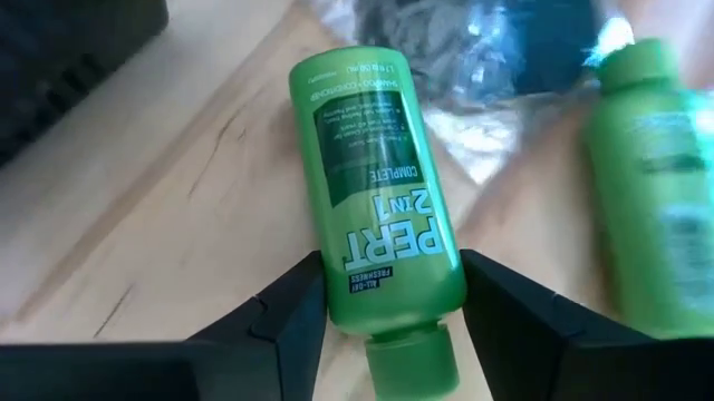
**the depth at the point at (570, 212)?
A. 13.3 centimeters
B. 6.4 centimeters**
A

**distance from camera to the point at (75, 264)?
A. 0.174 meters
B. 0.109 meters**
B

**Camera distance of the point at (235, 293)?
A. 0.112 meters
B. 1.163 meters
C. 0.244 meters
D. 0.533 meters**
A

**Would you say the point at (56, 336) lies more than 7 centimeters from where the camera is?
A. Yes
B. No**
A

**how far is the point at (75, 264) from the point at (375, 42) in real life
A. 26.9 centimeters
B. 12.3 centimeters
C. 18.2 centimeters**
B

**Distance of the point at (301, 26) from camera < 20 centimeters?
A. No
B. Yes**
B

